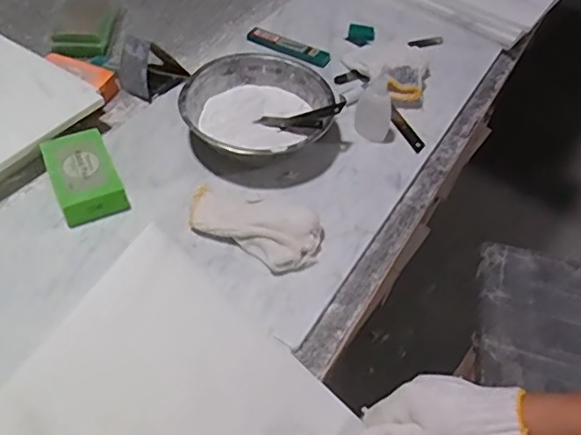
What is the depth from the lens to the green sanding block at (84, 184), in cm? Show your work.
Edge pixels: (70, 133), (99, 219)
Real size across the line of sight ≈ 8.9 cm
Apparent size = √((99 - 70)² + (219 - 133)²) = 91 px
Focal length ≈ 590 px
Distance = focal length · real size / apparent size = 590 · 8.9 / 91 = 57.7 cm
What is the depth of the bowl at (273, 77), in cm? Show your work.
Edge pixels: (177, 101), (335, 101)
Real size across the line of sight ≈ 17.3 cm
Apparent size = 335 - 177 = 158 px
Distance = focal length · real size / apparent size = 590 · 17.3 / 158 = 64.6 cm
